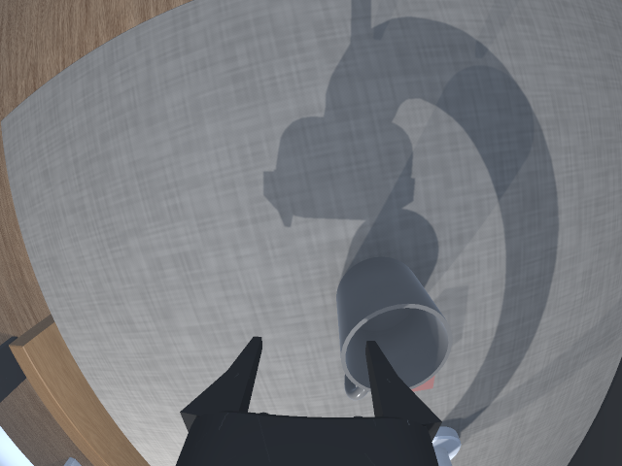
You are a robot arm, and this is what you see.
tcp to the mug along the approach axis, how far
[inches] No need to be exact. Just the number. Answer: 4
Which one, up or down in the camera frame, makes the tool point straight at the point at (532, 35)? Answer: up
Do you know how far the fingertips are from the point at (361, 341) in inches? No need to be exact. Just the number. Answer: 4
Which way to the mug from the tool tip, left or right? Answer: right
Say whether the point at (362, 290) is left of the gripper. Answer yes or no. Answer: no
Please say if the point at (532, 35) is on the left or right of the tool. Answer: right
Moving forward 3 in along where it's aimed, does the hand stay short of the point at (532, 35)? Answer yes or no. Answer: yes
